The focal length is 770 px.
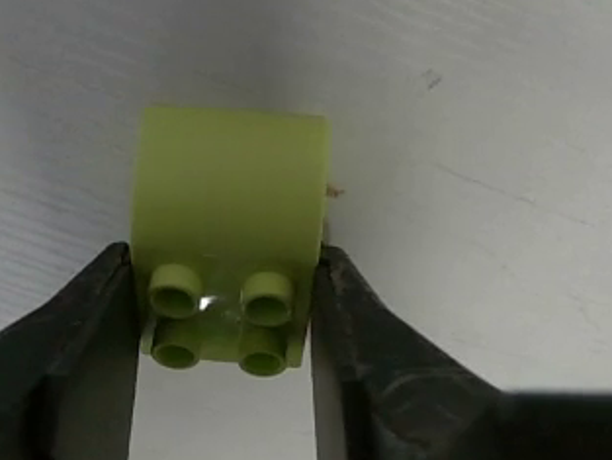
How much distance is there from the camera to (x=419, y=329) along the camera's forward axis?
6.82 inches

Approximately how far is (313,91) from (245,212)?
0.023 m

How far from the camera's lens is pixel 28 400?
74mm

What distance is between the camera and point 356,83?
12.6 cm

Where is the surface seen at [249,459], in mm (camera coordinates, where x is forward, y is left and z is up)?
(218, 16, -64)

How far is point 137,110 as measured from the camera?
13.1 centimetres

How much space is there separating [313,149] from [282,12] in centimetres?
2.3

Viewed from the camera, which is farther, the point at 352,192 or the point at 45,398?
the point at 352,192

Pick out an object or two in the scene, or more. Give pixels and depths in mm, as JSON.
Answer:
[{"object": "pale lime lego", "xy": [227, 214], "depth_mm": 124}]

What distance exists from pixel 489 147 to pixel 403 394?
68 millimetres

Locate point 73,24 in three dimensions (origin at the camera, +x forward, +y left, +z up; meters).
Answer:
(0.119, 0.037, 0.033)

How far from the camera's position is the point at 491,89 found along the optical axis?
126 millimetres

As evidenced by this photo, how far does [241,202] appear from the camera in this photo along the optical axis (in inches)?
4.87

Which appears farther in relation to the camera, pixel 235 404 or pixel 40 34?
pixel 235 404

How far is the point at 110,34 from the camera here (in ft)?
0.393

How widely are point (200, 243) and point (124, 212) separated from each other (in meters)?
0.031

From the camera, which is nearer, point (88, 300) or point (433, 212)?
point (88, 300)

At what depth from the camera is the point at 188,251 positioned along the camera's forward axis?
126 mm
